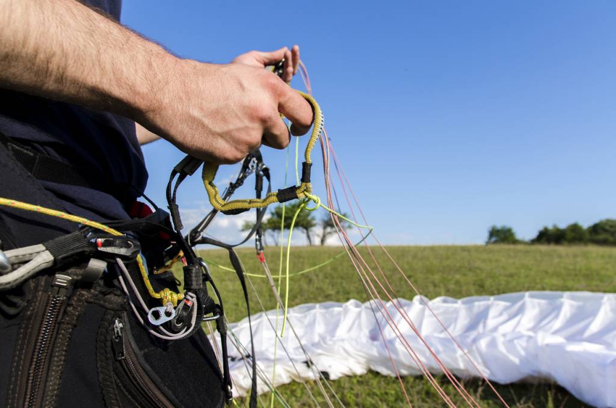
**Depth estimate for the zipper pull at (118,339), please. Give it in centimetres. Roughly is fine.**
43 centimetres

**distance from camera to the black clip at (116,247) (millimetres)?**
405 millimetres

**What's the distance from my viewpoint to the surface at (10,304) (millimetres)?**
380 millimetres

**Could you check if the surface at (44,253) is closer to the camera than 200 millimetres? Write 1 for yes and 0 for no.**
0

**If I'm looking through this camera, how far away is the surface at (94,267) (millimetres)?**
402 millimetres

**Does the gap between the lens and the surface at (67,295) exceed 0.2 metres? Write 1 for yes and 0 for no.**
1

